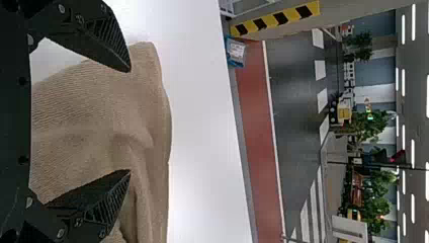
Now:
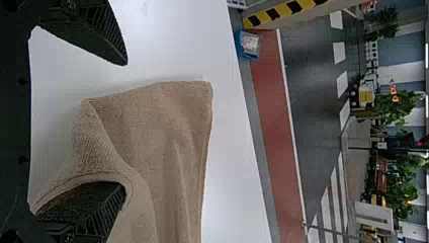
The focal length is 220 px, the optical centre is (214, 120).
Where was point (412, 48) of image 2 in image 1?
[384, 71]
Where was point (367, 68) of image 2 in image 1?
[345, 87]
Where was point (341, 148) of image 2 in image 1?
[320, 162]
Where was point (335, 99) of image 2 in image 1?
[315, 114]
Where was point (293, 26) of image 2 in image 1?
[278, 41]
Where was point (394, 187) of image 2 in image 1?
[368, 202]
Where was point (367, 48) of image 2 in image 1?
[345, 68]
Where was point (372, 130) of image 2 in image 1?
[349, 146]
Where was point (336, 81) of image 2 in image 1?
[317, 97]
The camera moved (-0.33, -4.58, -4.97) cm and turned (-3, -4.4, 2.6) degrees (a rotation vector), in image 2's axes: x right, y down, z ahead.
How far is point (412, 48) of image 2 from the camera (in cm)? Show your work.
Match in image 1: (384, 71)
Lens distortion: small
Corrected for the turn = (384, 71) rotated by (3, 4.4, -2.6) degrees = (413, 46)
Parallax in y = 46 - 48 = -2 px, too small to triangulate
Estimated depth ≈ 1116.8 cm
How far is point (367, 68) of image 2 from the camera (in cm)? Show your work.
Match in image 1: (345, 87)
Lens distortion: small
Corrected for the turn = (345, 87) rotated by (3, 4.4, -2.6) degrees = (369, 66)
Parallax in x = 369 - 367 = 2 px, too small to triangulate
Estimated depth ≈ 1244.9 cm
